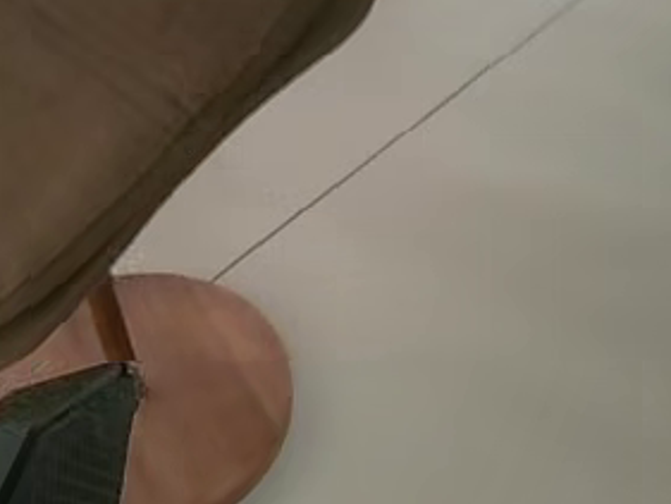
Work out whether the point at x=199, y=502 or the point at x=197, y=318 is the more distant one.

point at x=197, y=318

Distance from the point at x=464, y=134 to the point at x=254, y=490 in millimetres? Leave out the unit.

252

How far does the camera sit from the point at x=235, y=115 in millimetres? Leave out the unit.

214

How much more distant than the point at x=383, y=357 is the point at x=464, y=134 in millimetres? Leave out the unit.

115

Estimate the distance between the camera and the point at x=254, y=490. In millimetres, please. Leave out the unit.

370

